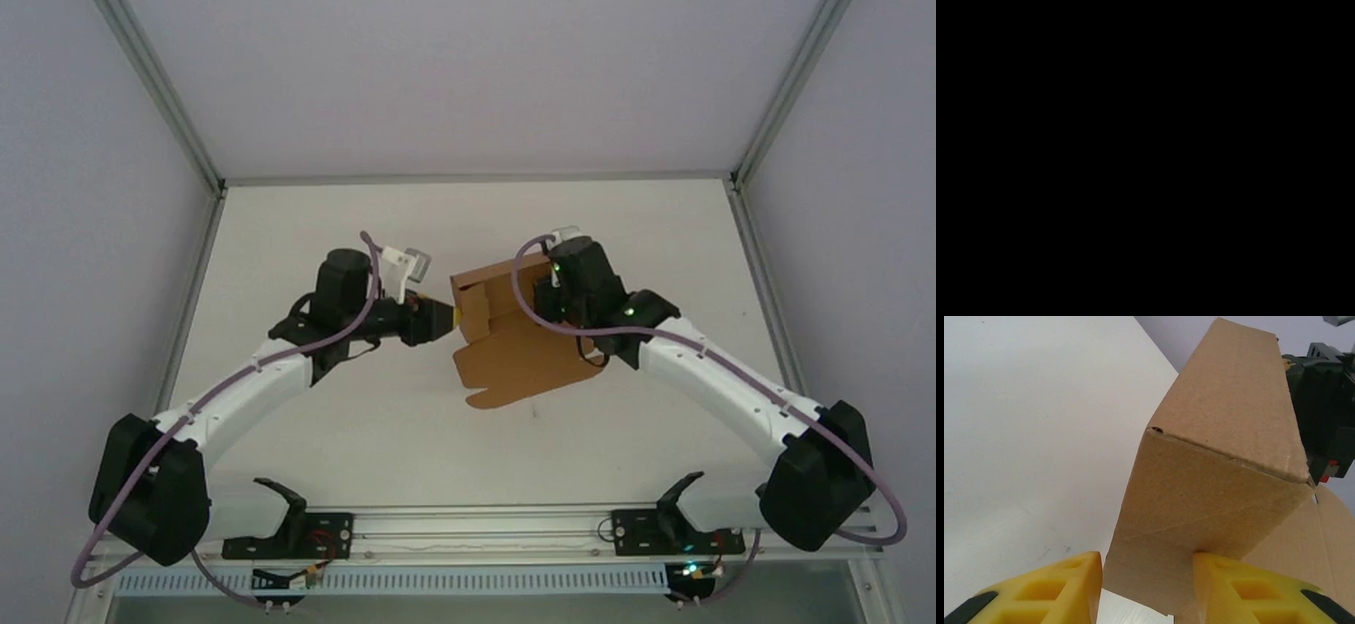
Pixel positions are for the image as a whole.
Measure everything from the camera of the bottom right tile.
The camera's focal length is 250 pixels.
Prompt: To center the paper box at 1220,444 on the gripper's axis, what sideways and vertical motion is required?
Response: Right 17 mm and up 50 mm.

